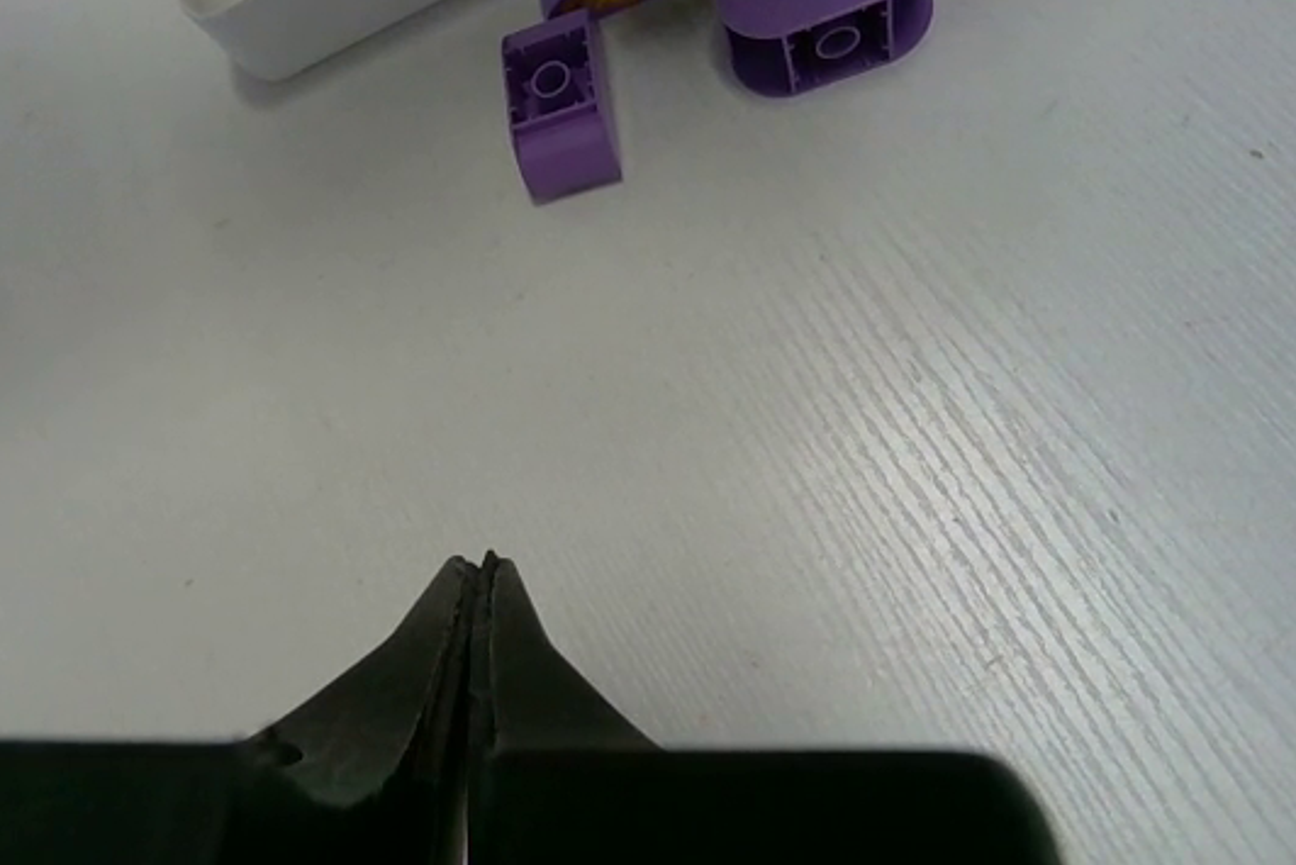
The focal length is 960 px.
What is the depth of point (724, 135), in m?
0.31
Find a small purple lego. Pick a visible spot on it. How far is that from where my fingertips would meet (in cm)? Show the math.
Where the fingertips would meet: pixel (481, 581), depth ≈ 14.9 cm
Small purple lego: pixel (556, 88), depth ≈ 32.4 cm
Ahead = object depth - fingertip depth = 32.4 - 14.9 = 17.5 cm
Right of the fingertips ≈ 1.8 cm
Down from the fingertips ≈ -14.8 cm
Straight-line distance = √(ahead² + right² + down²) = √(17.5² + 1.8² + (-14.8)²) = 23.0 cm
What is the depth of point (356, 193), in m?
0.36
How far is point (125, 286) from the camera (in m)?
0.40
